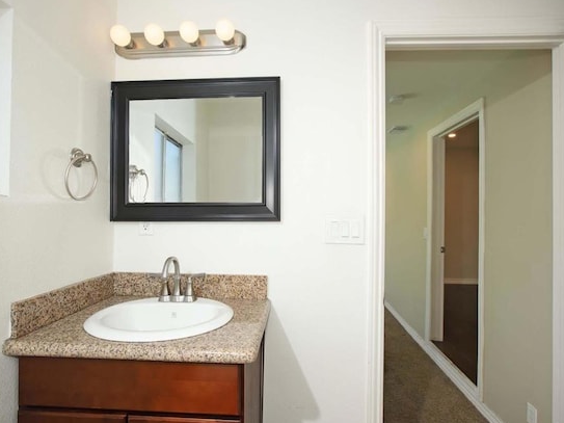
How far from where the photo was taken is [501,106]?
175cm

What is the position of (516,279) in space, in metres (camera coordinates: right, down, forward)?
(1.40, 0.40, 1.59)

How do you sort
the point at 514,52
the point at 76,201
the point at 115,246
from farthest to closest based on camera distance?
the point at 514,52, the point at 115,246, the point at 76,201

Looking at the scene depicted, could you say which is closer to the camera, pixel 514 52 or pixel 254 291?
pixel 254 291

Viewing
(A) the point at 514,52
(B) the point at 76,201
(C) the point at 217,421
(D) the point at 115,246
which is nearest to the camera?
(C) the point at 217,421

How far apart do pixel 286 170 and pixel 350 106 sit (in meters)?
0.42

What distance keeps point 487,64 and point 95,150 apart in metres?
2.41

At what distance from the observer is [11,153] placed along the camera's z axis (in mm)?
860

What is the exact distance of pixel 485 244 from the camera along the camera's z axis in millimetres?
1868

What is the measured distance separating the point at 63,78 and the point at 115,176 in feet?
1.41

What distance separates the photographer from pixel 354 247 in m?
1.24

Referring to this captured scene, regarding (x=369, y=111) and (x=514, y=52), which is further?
(x=514, y=52)

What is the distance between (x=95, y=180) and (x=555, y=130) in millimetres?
2148

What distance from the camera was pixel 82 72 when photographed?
1.13 meters

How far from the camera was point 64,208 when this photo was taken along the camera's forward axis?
3.47 feet

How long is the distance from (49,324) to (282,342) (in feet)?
2.96

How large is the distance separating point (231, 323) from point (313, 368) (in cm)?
52

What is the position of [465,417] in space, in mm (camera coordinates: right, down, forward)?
(1221, 1364, 1778)

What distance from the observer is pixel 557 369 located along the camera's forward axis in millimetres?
1248

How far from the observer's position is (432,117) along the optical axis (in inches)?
104

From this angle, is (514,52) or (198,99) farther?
(514,52)

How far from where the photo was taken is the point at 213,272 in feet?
4.20

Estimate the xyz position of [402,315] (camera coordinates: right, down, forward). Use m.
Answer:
(1.48, 1.27, 3.28)
